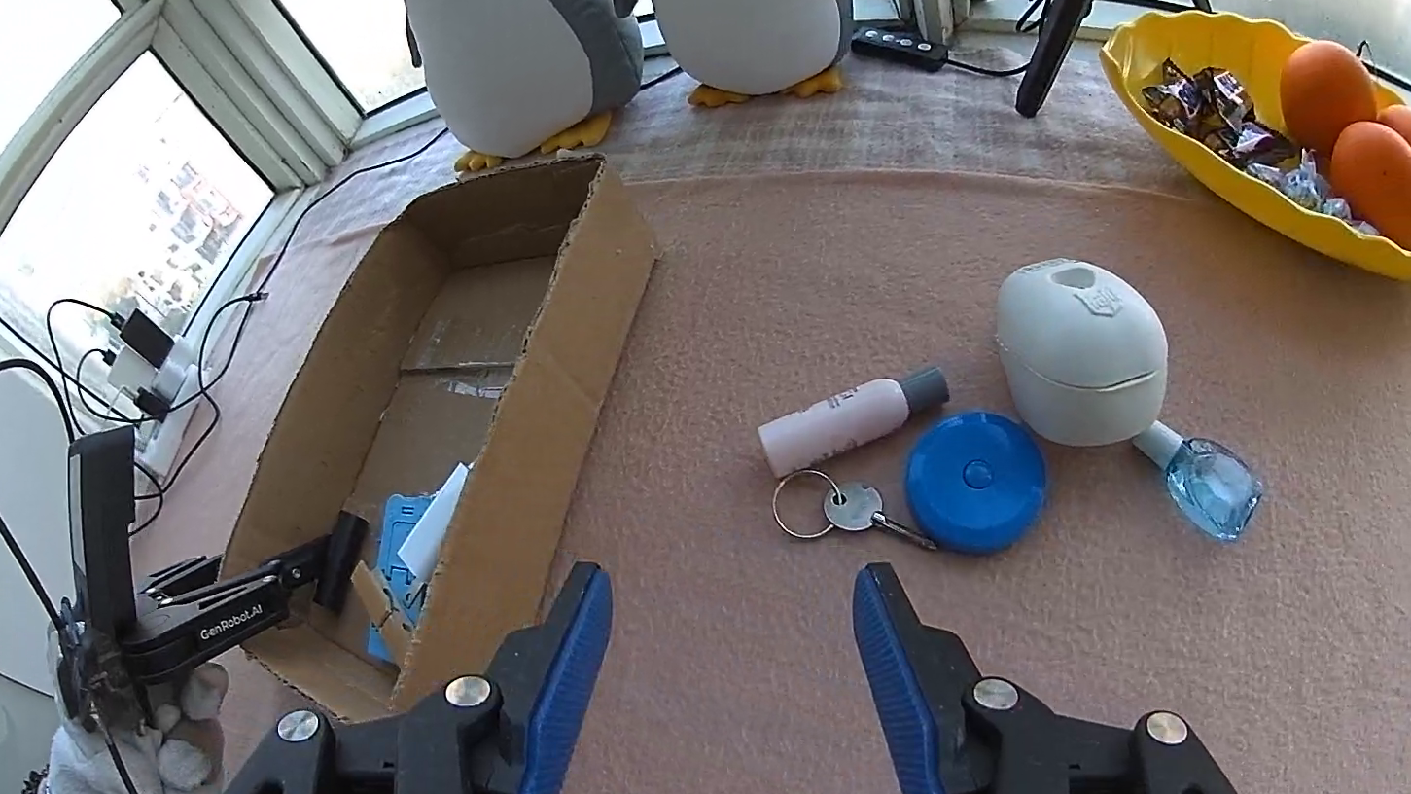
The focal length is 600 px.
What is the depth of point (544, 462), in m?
0.220
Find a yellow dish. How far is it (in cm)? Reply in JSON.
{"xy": [1178, 33], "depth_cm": 22.9}
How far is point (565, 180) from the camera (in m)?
0.270
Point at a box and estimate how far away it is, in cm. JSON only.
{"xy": [476, 332], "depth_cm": 31.0}
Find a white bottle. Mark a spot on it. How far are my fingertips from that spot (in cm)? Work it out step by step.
Where the fingertips would meet: at (735, 587), depth ~ 12.9 cm
White bottle: at (870, 411), depth ~ 20.9 cm
Ahead = object depth - fingertip depth = 20.9 - 12.9 = 8.0 cm
Right of the fingertips ~ 4.9 cm
Down from the fingertips ~ -4.0 cm
Straight-line distance = sqrt(ahead**2 + right**2 + down**2) = sqrt(8.0**2 + 4.9**2 + (-4.0)**2) = 10.2 cm
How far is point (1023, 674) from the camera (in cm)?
16.5
